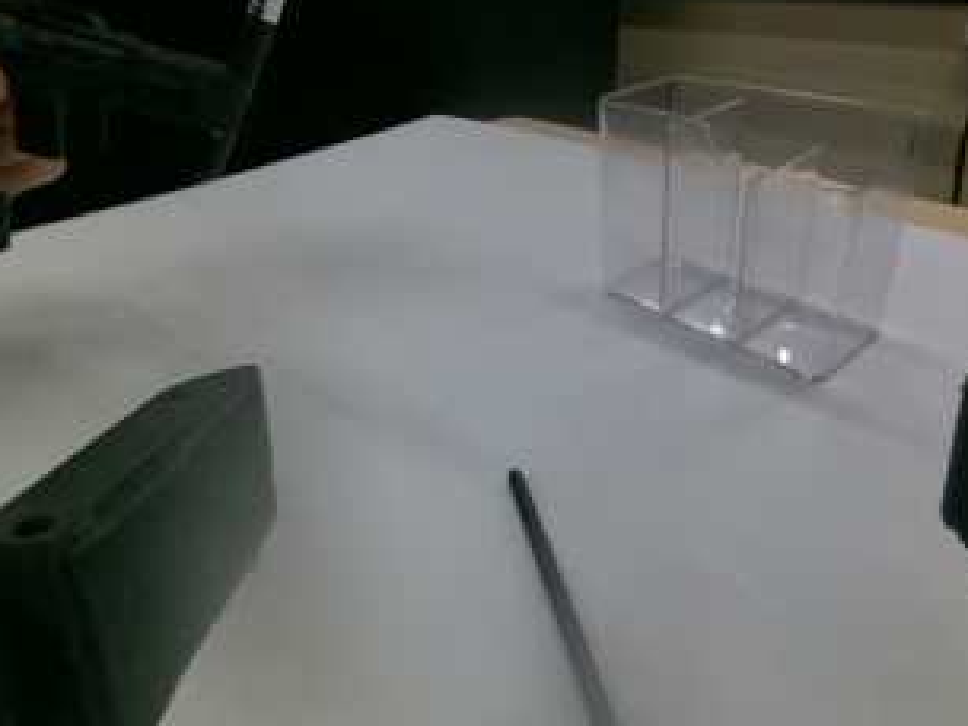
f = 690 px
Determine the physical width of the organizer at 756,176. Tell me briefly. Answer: The organizer at 756,176: about 13.0 cm.
